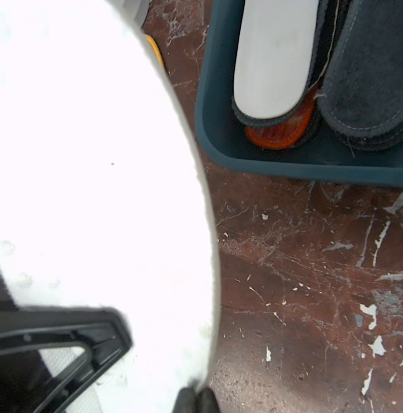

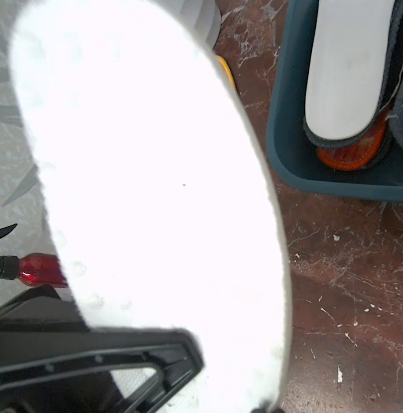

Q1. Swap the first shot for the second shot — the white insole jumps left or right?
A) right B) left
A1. A

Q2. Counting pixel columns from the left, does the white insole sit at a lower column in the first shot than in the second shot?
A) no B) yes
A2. B

